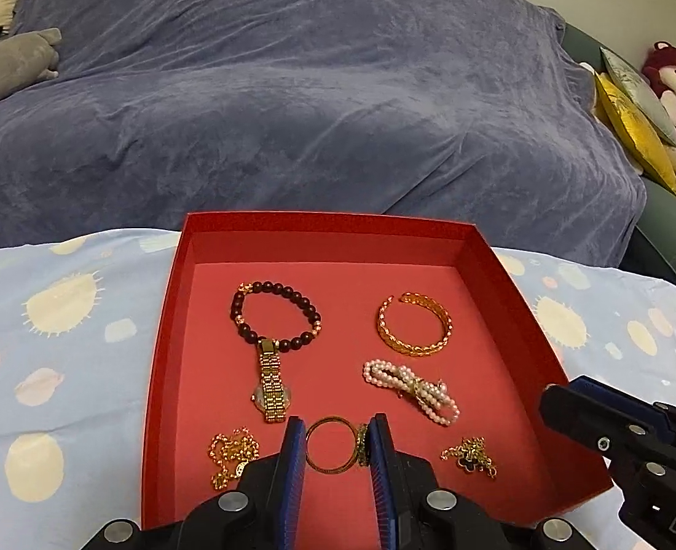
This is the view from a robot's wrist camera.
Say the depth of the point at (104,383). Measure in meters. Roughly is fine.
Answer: 0.20
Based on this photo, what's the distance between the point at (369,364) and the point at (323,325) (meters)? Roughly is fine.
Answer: 0.05
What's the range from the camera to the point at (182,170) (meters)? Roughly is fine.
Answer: 0.67
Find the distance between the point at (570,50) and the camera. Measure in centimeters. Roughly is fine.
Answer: 117
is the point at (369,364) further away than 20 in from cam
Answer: No
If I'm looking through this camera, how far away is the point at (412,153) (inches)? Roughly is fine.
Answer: 29
